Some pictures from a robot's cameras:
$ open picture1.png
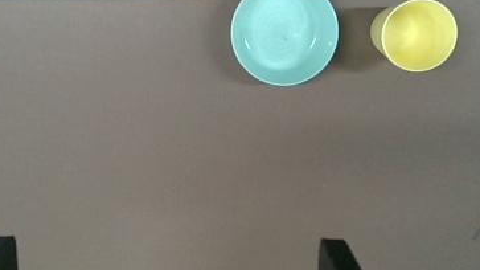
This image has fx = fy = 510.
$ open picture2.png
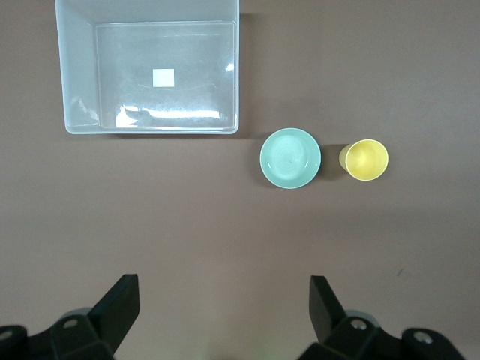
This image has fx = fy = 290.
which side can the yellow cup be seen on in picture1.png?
Right.
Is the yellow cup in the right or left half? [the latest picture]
Right.
